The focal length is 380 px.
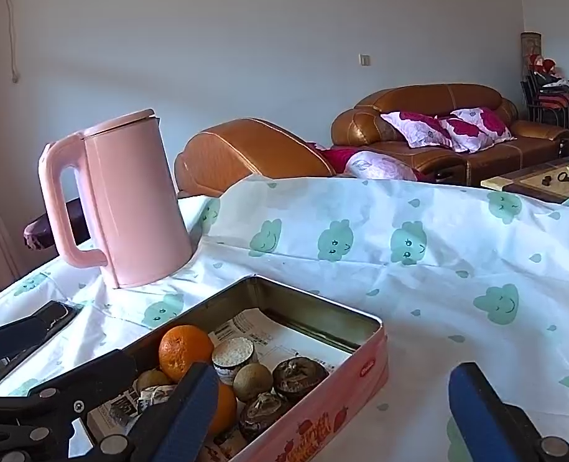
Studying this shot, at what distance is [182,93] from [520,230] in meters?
2.33

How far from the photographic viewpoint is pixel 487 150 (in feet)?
7.99

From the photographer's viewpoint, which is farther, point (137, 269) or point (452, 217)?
point (137, 269)

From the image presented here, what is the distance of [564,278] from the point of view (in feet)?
1.03

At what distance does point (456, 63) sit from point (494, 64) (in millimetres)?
652

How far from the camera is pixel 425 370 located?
25.4cm

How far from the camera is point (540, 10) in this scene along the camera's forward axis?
3.18 meters

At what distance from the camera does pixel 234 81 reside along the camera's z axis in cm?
243.6

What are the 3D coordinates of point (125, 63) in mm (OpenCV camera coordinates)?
(-1019, -1061, 2092)

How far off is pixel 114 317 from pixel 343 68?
277.5 centimetres

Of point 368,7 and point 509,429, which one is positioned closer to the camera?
point 509,429

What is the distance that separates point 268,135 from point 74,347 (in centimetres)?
124.6

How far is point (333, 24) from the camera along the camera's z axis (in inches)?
102.82

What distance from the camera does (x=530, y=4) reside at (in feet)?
10.76

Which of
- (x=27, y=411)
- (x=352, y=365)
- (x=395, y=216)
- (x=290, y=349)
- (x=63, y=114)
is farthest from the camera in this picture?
(x=63, y=114)

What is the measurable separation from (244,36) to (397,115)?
1190 mm

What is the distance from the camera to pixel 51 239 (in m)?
1.64

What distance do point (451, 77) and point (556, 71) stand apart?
1.57m

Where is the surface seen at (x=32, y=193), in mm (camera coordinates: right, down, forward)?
(-1588, -268, 2007)

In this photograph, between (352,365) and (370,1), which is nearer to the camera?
(352,365)

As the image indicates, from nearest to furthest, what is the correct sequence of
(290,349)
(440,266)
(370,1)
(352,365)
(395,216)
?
(352,365), (290,349), (440,266), (395,216), (370,1)

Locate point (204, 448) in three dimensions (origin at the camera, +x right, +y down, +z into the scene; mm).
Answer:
(-57, 142, 221)

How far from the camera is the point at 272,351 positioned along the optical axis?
30.8 centimetres
